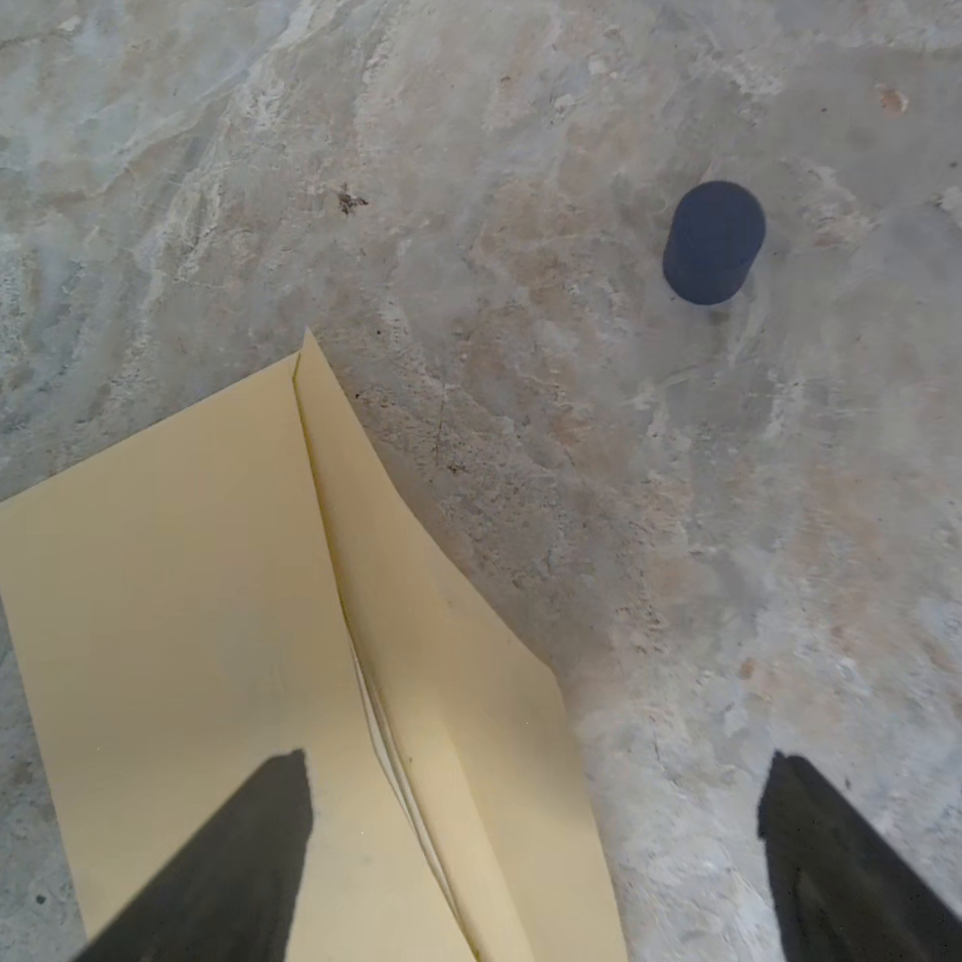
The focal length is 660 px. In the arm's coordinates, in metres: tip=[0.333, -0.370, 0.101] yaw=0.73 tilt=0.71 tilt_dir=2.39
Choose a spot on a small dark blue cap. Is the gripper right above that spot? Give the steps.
Small dark blue cap: pixel (715, 240)
Going straight down, the gripper lands at: (552, 697)
Error right in the picture ≈ 0.046 m
Error up in the picture ≈ 0.110 m
Picture right, in the arm's axes = (cos(yaw), sin(yaw)) = (cos(0.73), sin(0.73)) = (0.745, 0.667)
Picture up, in the arm's axes = (-sin(yaw), cos(yaw)) = (-0.667, 0.745)
Move = error right * picture right + error up * picture up = 0.046 * (0.745, 0.667) + 0.110 * (-0.667, 0.745) = (-0.039, 0.113) m
New position = tip + move = (0.333, -0.370) + (-0.039, 0.113) = (0.294, -0.257) m
Length of the move = sqrt((-0.039)^2 + 0.113^2) = 0.120 m
Lined up (within 0.02 m)? 0.120 >= 0.02, so no
